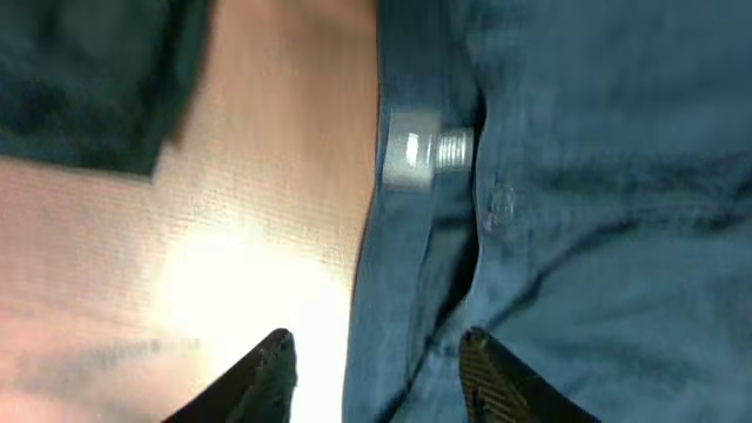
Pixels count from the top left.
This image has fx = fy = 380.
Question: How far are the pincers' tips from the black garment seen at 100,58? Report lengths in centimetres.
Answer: 14.3 centimetres

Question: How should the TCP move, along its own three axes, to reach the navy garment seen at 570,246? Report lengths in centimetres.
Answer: 12.0 centimetres right, 5.2 centimetres down and 13.4 centimetres forward

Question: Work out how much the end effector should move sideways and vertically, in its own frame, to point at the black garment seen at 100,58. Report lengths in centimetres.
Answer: 10.2 centimetres left and 6.2 centimetres up

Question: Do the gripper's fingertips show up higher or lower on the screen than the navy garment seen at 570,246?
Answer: lower

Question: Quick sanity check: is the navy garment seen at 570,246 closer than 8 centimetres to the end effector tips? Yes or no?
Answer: no

